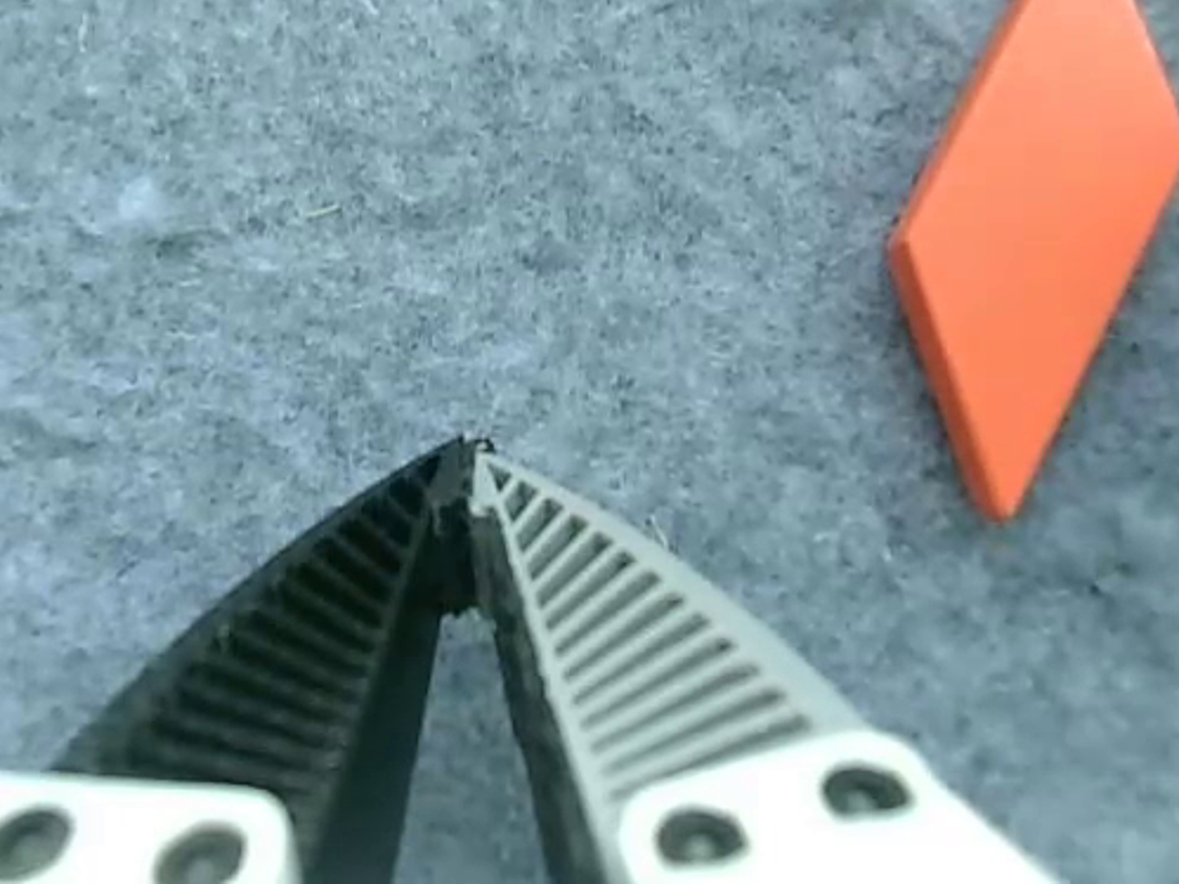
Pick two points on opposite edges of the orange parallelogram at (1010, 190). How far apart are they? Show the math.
True size ≈ 2.6 cm
Endpoints: (937, 154), (1142, 255)
Apparent size = √((1142 − 937)² + (255 − 154)²) = 229 px
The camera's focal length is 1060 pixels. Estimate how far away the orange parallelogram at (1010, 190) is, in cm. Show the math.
Distance from the camera = focal length × true size ÷ apparent size = 1060 × 2.6 ÷ 229 = 12.0 cm
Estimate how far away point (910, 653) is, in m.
0.129
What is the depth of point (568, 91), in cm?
13.7
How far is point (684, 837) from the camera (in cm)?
7.2
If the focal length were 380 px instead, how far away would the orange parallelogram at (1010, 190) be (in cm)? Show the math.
Distance from the camera = focal length × true size ÷ apparent size = 380 × 2.6 ÷ 229 = 4.3 cm
